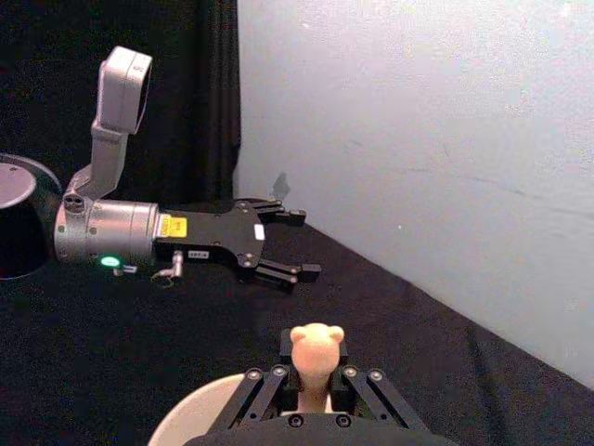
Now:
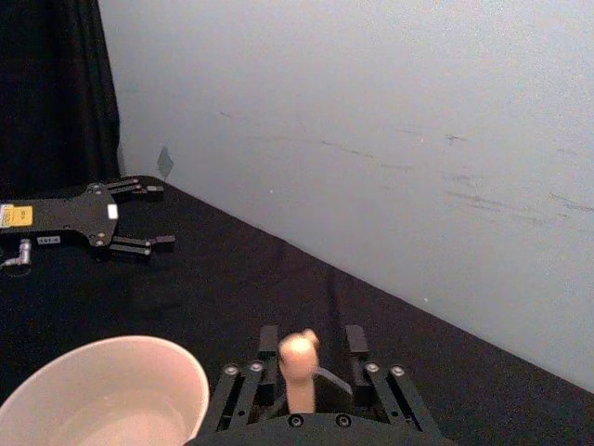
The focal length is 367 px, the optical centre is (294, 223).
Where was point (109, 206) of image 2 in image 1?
[256, 226]
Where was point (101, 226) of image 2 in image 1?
[249, 246]
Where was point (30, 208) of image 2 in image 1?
[184, 220]
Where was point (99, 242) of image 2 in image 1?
[247, 263]
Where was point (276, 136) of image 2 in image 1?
[415, 168]
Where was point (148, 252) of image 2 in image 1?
[294, 280]
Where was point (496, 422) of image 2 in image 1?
out of view
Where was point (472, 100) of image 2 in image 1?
out of view
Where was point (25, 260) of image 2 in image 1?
[177, 273]
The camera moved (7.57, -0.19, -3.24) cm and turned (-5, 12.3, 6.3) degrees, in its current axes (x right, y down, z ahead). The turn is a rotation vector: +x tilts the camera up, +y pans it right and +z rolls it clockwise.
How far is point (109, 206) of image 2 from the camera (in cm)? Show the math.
Same point in image 1: (256, 226)
Lens distortion: small
Without the rotation = (256, 226) rotated by (5, -12.3, -6.3) degrees = (172, 202)
Parallax in x = 172 − 109 = 63 px
Pixels from centre = 172 − 294 = -122 px
Depth = (focal length × move right − pixels from centre × move ahead) ÷ parallax = (367 × 7.57 − (-122) × (-3.24)) ÷ 63 = (2778.19 − 395.28) ÷ 63 = 2382.91 ÷ 63 = 37.8 cm
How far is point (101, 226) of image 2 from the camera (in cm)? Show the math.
Same point in image 1: (249, 246)
Lens distortion: small
Without the rotation = (249, 246) rotated by (5, -12.3, -6.3) degrees = (167, 224)
Parallax in x = 167 − 101 = 66 px
Pixels from centre = 167 − 294 = -127 px
Depth = (focal length × move right − pixels from centre × move ahead) ÷ parallax = (367 × 7.57 − (-127) × (-3.24)) ÷ 66 = (2778.19 − 411.48) ÷ 66 = 2366.71 ÷ 66 = 35.9 cm
